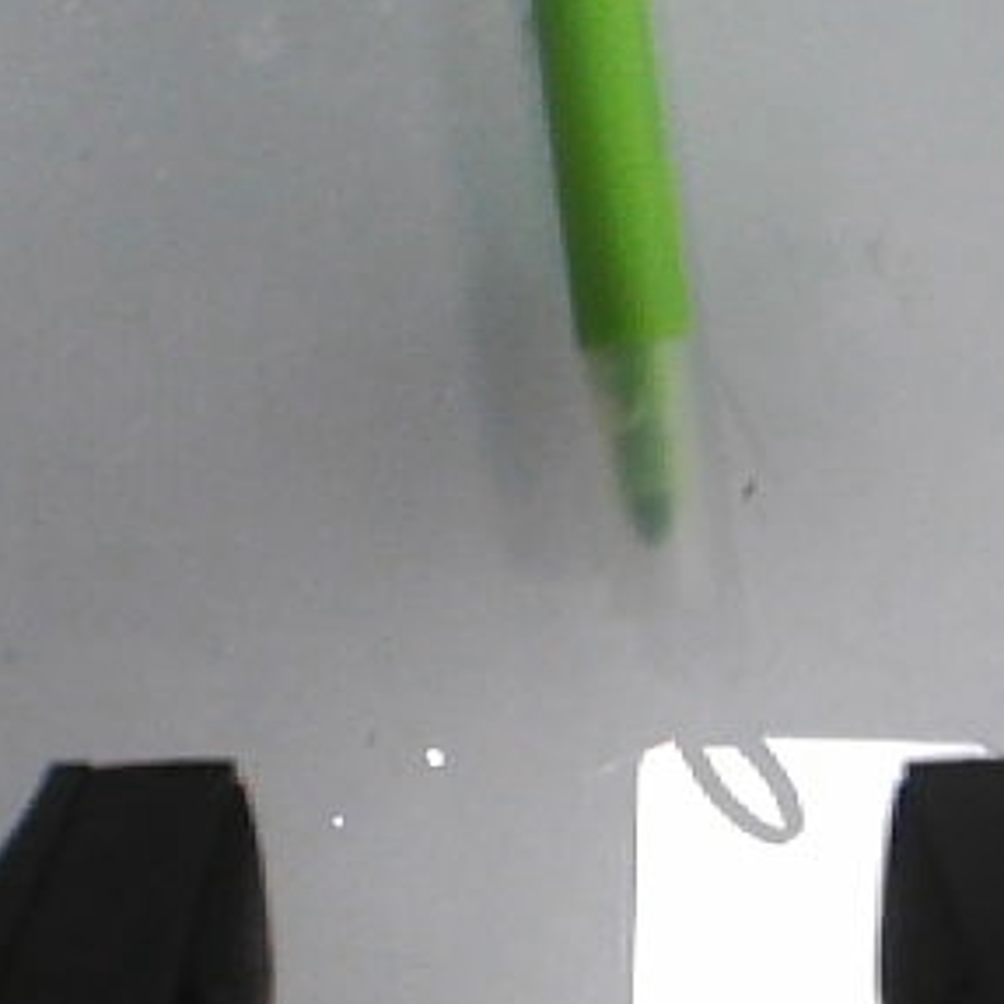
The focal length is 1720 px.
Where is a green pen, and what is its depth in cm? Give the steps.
Position in the image: (624, 180)
Edge pixels: (547, 90), (655, 77)
Size in the image = sqrt((655 - 547)**2 + (90 - 77)**2) = 109 px
Physical size ~ 1.5 cm
Distance from the camera = focal length * physical size / size in the image = 1720 * 1.5 / 109 = 23.7 cm
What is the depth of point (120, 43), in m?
0.24
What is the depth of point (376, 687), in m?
0.24
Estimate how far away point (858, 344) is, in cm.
24.4
